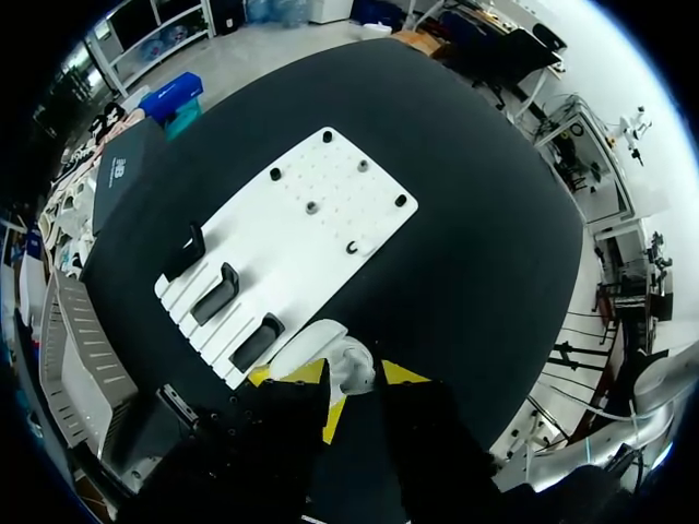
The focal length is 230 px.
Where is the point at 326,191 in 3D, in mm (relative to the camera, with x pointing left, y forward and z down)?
(31, 242, -91)

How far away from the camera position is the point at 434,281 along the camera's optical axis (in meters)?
0.259

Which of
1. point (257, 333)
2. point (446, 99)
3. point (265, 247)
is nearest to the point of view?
point (257, 333)

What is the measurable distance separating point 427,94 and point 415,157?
172 millimetres

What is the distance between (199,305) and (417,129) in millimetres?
359

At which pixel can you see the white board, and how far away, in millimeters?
(317,218), 237 millimeters

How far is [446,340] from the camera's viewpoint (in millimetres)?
254

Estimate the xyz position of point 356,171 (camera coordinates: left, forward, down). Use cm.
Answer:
(-0.3, 25.0, -12.0)

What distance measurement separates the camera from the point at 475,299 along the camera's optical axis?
26.6 cm

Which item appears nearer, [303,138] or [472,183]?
[303,138]

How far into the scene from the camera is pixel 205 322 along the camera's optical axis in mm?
186

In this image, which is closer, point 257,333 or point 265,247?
point 257,333

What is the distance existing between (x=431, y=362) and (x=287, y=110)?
15.19 inches

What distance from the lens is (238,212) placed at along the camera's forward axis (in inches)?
8.80

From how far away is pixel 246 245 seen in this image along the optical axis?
0.222 metres

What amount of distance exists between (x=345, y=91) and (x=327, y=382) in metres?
0.381

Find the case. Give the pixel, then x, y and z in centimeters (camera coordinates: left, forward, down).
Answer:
(340, 354), at (0.8, 12.0, 4.3)

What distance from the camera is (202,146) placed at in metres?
0.233

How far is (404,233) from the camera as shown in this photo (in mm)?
259
